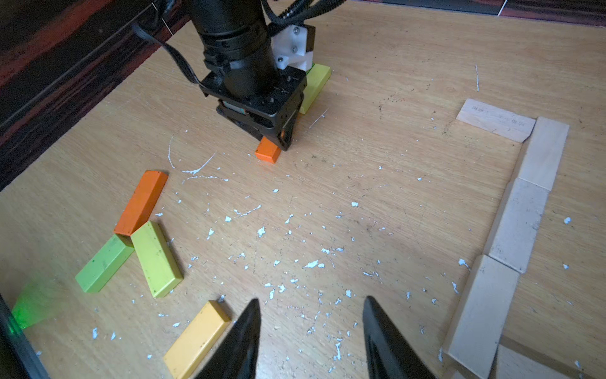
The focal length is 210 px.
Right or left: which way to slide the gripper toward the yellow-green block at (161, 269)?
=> Left
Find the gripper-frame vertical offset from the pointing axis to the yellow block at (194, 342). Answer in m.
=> Down 0.130 meters
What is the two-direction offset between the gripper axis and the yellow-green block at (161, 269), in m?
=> Left 0.168 meters / down 0.099 meters
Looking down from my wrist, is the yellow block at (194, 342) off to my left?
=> Yes
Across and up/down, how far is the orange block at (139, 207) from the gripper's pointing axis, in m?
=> Left 0.227 meters / down 0.062 meters
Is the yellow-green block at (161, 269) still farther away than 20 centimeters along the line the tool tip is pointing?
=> No
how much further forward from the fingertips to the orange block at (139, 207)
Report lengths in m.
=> 0.180 meters
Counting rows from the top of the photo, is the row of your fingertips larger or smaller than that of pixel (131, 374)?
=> Smaller
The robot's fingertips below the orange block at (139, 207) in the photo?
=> Yes
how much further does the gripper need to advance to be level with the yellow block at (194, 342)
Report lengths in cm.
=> 5.8 centimeters
